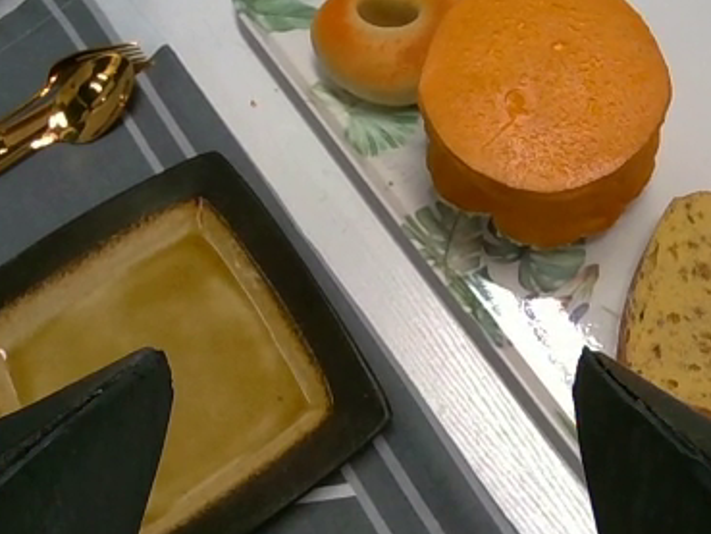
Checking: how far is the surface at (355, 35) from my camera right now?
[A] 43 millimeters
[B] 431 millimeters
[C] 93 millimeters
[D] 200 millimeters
B
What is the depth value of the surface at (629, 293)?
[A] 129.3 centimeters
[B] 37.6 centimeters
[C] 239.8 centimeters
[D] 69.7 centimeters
B
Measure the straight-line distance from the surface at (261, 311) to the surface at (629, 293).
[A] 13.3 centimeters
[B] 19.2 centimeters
B
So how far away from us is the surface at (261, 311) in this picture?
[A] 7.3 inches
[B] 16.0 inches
B
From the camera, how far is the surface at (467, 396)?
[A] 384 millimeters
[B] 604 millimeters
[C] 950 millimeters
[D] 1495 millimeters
A
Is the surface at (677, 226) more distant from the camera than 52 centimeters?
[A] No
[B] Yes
A
